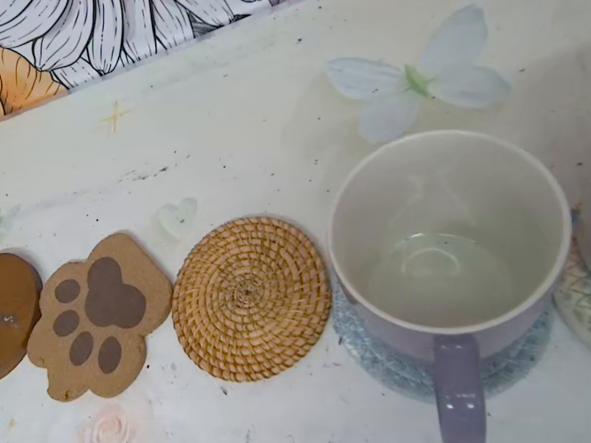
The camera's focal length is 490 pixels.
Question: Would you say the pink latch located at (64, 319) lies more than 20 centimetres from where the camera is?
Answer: no pink latch visible

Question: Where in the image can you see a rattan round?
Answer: (252, 297)

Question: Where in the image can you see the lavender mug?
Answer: (448, 248)

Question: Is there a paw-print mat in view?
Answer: yes

